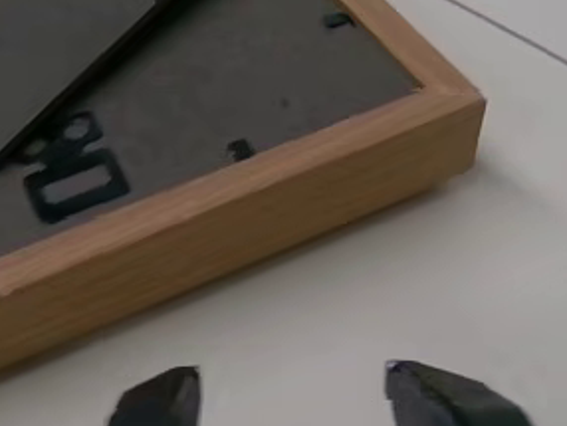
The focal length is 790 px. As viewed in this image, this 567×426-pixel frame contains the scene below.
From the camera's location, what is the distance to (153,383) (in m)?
0.090

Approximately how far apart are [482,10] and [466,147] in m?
0.076

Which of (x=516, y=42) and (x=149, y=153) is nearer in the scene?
(x=149, y=153)

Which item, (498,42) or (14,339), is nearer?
(14,339)

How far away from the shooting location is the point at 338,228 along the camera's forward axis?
7.32 inches

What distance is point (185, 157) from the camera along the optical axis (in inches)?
6.57

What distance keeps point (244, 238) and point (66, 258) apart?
3.8 centimetres

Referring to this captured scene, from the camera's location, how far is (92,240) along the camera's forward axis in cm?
15.1

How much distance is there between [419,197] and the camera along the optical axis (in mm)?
192

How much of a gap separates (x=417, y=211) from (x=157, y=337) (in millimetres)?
68

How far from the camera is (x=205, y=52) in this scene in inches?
7.50

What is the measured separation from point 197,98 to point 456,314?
7.4cm

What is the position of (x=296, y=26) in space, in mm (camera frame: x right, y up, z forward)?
(3, 44, 197)

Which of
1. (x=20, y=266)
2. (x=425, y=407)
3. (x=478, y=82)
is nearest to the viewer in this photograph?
(x=425, y=407)

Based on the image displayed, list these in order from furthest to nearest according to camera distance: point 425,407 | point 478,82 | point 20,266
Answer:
1. point 478,82
2. point 20,266
3. point 425,407

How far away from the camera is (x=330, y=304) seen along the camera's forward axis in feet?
0.563

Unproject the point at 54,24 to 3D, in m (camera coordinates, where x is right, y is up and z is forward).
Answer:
(-0.055, 0.045, 0.191)

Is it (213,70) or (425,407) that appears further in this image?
(213,70)

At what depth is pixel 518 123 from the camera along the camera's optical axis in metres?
0.209

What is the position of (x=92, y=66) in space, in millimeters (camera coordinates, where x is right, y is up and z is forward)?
(-44, 33, 181)

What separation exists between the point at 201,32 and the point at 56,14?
0.116 feet

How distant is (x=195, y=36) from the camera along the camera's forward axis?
0.639ft
